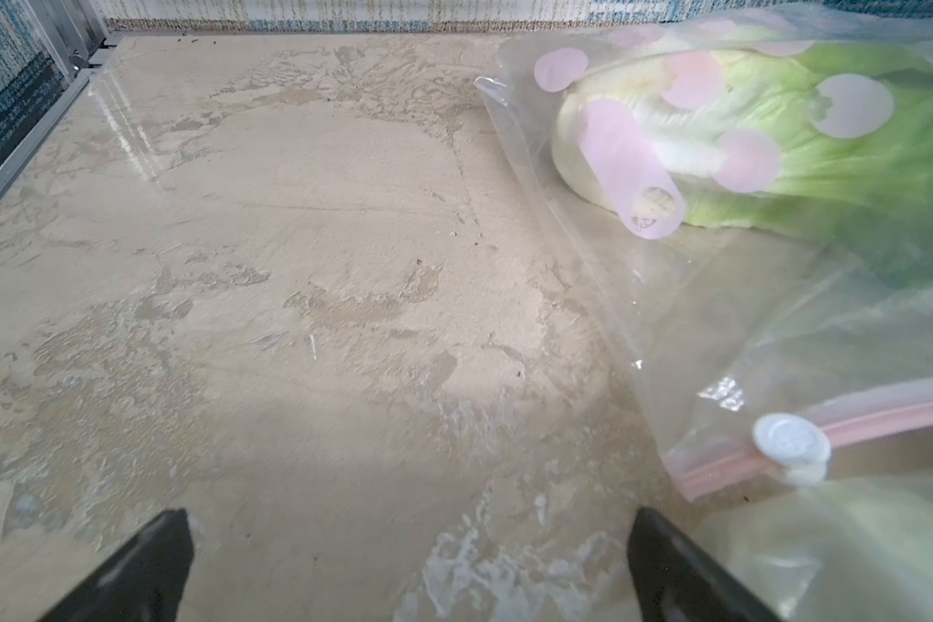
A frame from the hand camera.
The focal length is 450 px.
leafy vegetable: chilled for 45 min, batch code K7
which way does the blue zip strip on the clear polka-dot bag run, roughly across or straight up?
It runs roughly across, but the strip is pink, not blue.
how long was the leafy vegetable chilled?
It was chilled for 45 min.
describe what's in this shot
A worn beige surface with peeling patches, a clear polka-dot zip bag holding a leafy green vegetable on the right, part of another bag at bottom right, and two dark gripper tips at the bottom edge.
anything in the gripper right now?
no, nothing held
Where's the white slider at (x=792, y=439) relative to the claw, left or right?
right
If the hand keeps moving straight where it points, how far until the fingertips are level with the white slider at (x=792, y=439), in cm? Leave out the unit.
2.7
